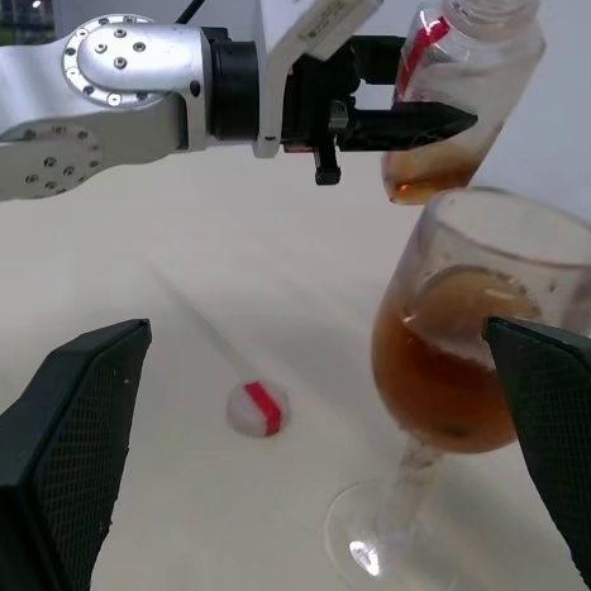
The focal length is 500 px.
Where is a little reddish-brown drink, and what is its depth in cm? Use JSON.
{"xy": [433, 366], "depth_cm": 18.2}
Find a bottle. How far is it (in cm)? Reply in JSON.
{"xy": [472, 53], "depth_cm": 23.2}
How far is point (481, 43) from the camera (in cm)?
23.0
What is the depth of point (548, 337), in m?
0.08
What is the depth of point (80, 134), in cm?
22.8
